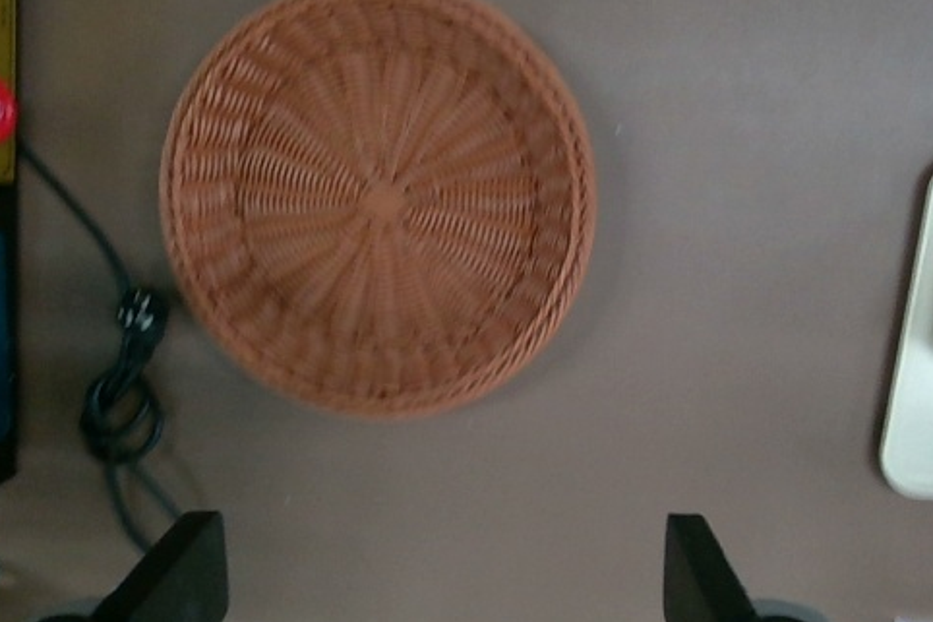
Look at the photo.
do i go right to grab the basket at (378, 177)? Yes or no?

No.

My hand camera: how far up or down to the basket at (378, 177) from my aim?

Up 66 millimetres.

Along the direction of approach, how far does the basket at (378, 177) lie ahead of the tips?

391 millimetres.

